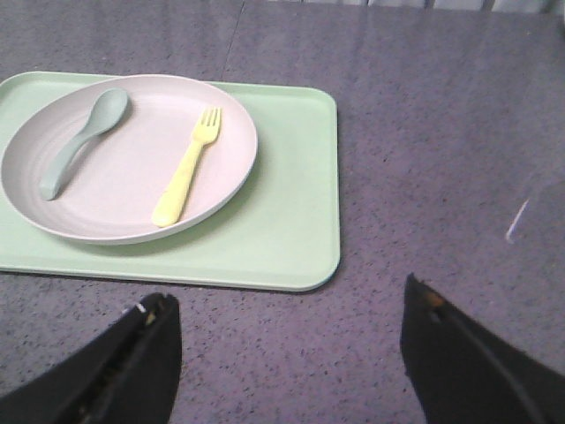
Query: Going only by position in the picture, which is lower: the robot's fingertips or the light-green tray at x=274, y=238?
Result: the robot's fingertips
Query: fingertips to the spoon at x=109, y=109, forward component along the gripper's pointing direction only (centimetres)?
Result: 36
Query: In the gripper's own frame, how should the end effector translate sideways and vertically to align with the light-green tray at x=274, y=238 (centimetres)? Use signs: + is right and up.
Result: (-1, -9)
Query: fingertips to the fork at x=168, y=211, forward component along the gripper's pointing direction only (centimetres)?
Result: 25
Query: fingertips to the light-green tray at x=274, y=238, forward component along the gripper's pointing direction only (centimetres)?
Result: 23
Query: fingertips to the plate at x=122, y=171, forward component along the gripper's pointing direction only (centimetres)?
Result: 30
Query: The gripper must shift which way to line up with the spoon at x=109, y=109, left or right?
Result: left
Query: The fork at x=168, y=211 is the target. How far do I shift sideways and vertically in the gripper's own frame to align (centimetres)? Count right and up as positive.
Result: (-10, -7)
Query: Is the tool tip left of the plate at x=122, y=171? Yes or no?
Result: no
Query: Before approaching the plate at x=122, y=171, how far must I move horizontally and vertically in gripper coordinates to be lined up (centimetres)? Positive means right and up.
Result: (-15, -5)
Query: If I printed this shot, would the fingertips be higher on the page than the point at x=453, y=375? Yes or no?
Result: yes
